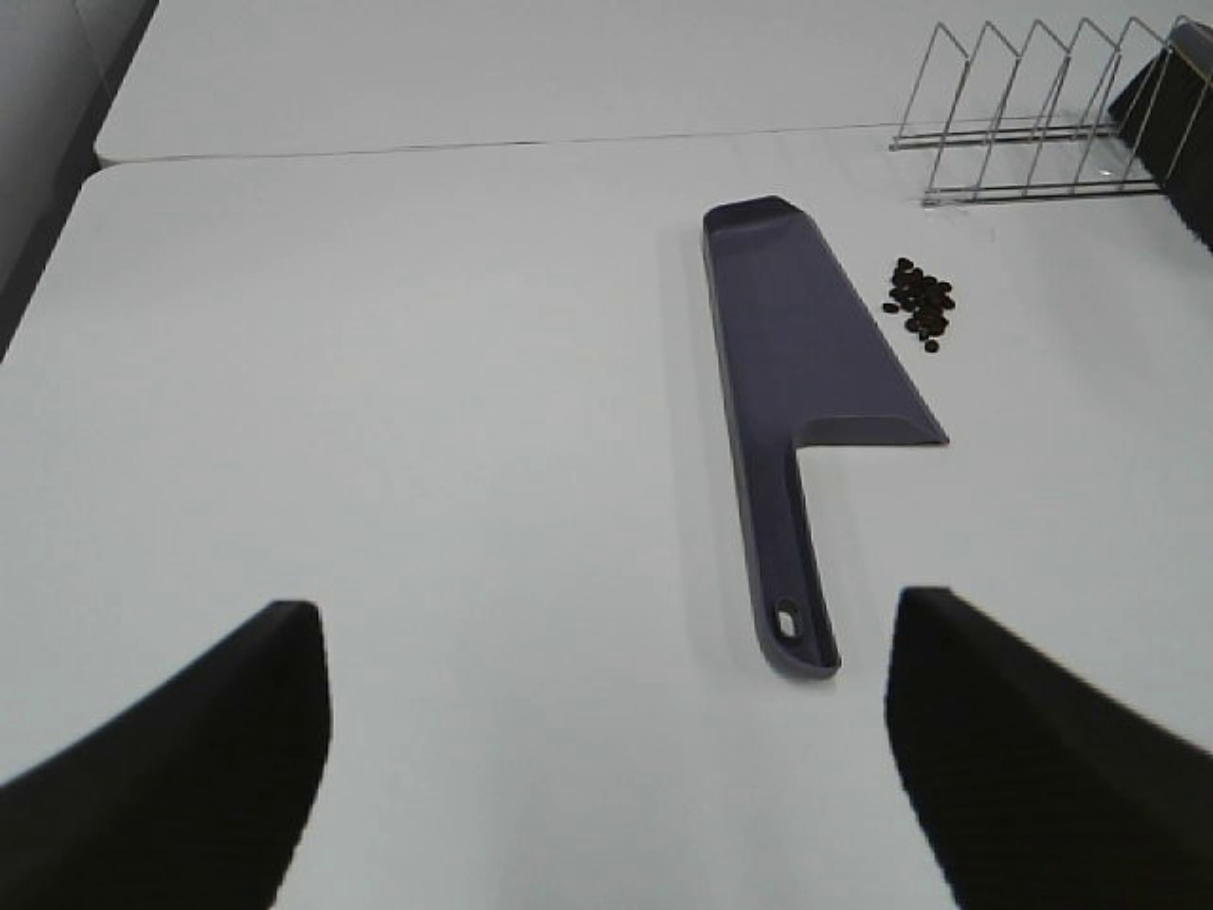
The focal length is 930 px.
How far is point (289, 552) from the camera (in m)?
0.379
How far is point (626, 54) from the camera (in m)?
0.635
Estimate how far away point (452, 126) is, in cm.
57.6
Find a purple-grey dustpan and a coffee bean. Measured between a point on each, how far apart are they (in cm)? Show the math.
Purple-grey dustpan: at (796, 334), depth ~ 44.9 cm
Coffee bean: at (922, 302), depth ~ 47.5 cm
Difference in the image plane ~ 7.1 cm
Depth difference = 47.5 - 44.9 = 2.6 cm
Straight-line distance = sqrt(difference in the image plane**2 + depth difference**2) = sqrt(7.1**2 + 2.6**2) = 7.6 cm
